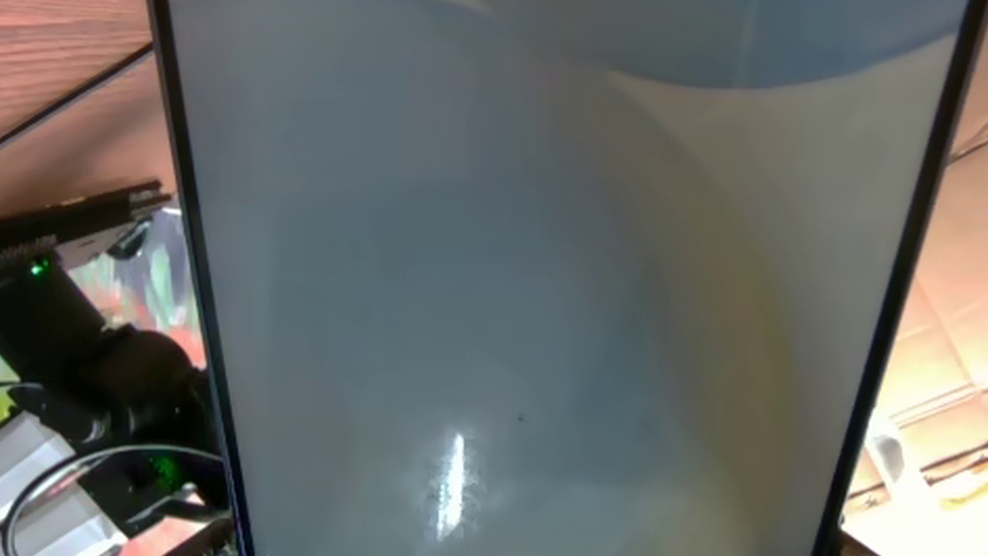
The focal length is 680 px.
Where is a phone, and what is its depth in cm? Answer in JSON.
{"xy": [562, 153], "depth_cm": 6.8}
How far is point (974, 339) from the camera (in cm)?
86.5
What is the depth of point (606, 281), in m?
0.073
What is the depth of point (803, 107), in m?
0.066
